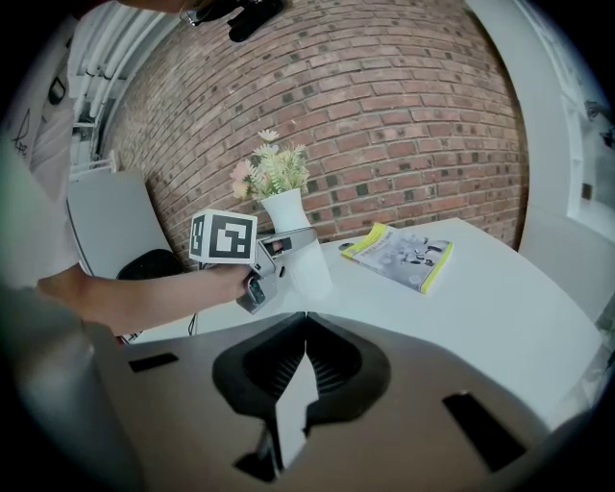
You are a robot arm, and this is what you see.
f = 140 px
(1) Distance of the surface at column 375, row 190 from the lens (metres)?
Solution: It's roughly 0.487 m from the lens.
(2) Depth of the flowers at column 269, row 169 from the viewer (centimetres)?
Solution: Looks like 21.5 cm.
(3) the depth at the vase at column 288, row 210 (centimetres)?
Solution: That's 25.2 cm.
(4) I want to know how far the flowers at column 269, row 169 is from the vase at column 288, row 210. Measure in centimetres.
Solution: It's about 7.7 cm.
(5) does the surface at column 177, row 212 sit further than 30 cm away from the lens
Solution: yes
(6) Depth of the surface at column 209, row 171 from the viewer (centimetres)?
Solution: Maybe 55.0 cm.
